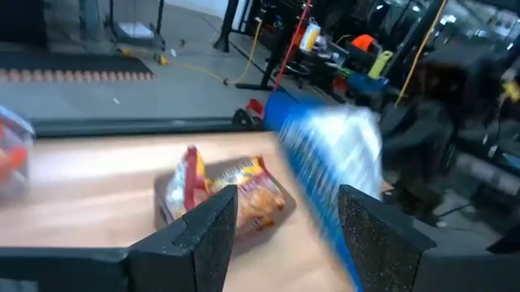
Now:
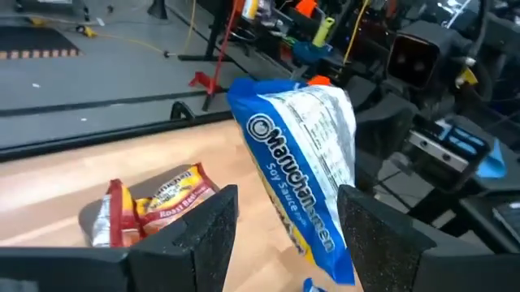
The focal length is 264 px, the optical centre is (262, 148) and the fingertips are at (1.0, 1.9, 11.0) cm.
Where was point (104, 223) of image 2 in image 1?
[179, 183]
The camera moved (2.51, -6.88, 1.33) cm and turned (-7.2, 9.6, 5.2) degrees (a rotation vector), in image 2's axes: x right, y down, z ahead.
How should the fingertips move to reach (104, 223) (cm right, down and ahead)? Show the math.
In image 1: (179, 183)
Lens distortion: small
With the camera's turn undone = (179, 183) rotated by (7.2, -9.6, -5.2) degrees = (131, 161)
Parallax in y = 161 - 223 = -62 px
Pixels from centre = 161 - 148 = 13 px
Depth = (focal length * move down - pixels from centre * move ahead) / parallax = (264 * (-6.88) - 13 * 1.33) / (-62) = (-1816.32 - 17.29) / (-62) = -1833.61 / (-62) = 29.6 cm
Right of the camera: about -17.9 cm
Down from the camera: about 8.5 cm
From the fingertips = (right, down, depth) - fingertips = (-17.9, 8.5, 29.6) - (1.0, 1.9, 11.0) = (-18.9, 6.6, 18.6) cm
Is that point where the fingertips would close? no
